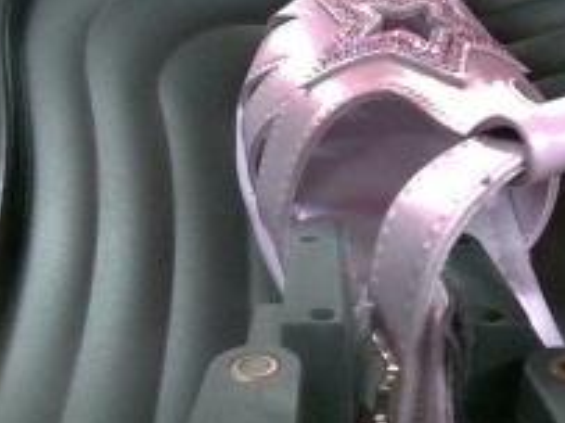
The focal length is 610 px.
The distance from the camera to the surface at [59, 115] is 18.1 centimeters.
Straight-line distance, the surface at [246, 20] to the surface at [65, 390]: 13.3 centimeters.
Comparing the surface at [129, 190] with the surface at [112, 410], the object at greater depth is the surface at [129, 190].
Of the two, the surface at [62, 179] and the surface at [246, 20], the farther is the surface at [246, 20].
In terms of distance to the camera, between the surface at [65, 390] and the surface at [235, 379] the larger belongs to the surface at [65, 390].
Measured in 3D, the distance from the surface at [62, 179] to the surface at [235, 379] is 11.6 centimeters.
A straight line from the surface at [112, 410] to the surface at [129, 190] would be 6.1 centimeters long.
